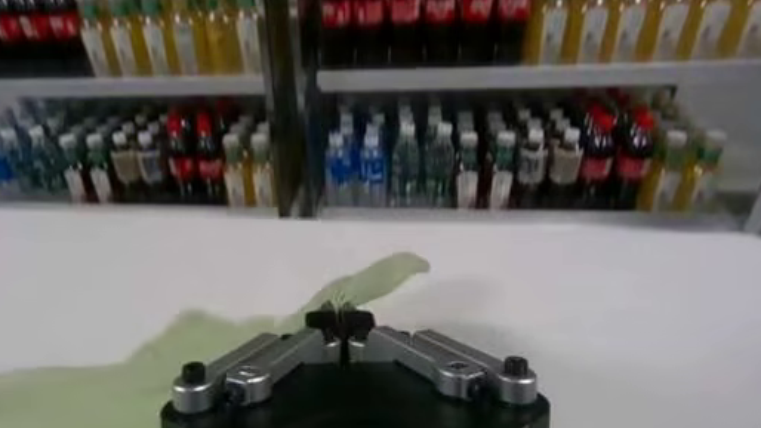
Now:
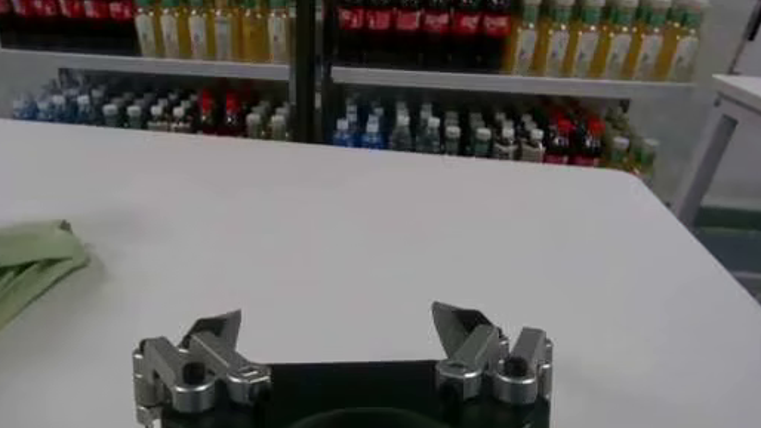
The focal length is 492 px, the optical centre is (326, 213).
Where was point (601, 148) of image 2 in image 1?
[653, 146]
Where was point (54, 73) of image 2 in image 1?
[4, 102]
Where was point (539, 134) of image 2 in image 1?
[575, 133]
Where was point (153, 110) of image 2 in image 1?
[115, 138]
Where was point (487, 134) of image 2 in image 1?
[510, 139]
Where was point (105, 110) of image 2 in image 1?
[62, 142]
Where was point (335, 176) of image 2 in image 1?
[298, 285]
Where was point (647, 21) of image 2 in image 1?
out of view
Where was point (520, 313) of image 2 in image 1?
out of view
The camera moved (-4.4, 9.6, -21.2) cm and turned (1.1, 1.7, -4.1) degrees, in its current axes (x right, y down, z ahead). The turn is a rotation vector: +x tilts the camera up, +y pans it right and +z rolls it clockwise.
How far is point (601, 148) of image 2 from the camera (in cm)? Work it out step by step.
Match in image 1: (653, 146)
Lens distortion: small
Without the rotation = (653, 146) rotated by (-1.1, -1.7, 4.1) degrees = (635, 179)
Shift in x = 635 - 601 = 34 px
Pixels from centre = 635 - 326 = 309 px
Depth = (focal length · move right - pixels from centre · move ahead) / shift = (492 · (-4.4) - 309 · (-21.2)) / 34 = (-2164.8 - (-6550.8)) / 34 = 4386 / 34 = 129.0 cm
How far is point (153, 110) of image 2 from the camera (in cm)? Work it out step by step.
Match in image 1: (115, 138)
Lens distortion: small
Without the rotation = (115, 138) rotated by (-1.1, -1.7, 4.1) degrees = (104, 131)
Shift in x = 104 - 153 = -49 px
Pixels from centre = 104 - 326 = -222 px
Depth = (focal length · move right - pixels from centre · move ahead) / shift = (492 · (-4.4) - (-222) · (-21.2)) / (-49) = (-2164.8 - 4706.4) / (-49) = -6871.2 / (-49) = 140.2 cm
